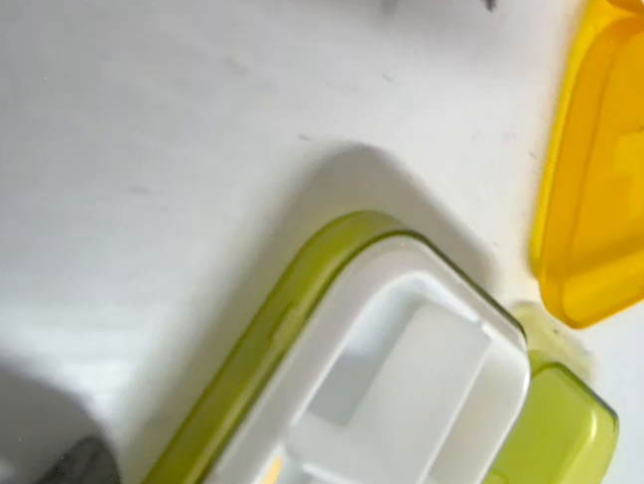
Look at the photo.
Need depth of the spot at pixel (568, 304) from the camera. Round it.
17 cm
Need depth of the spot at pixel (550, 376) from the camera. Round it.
17 cm
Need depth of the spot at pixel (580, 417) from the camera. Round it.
17 cm
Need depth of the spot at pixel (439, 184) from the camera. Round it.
13 cm
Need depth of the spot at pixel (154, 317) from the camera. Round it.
10 cm
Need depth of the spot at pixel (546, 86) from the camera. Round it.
14 cm
